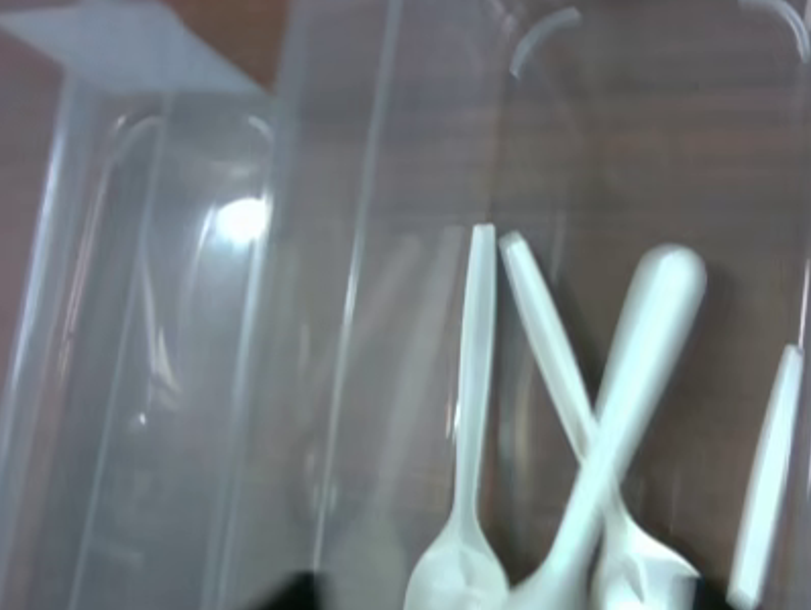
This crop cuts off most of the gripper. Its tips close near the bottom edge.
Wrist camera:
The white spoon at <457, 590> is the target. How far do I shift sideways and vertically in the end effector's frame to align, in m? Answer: 0.016 meters left; 0.087 meters down
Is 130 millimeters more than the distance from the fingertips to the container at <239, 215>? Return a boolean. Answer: False
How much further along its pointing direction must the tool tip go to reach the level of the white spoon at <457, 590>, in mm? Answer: 95 millimeters
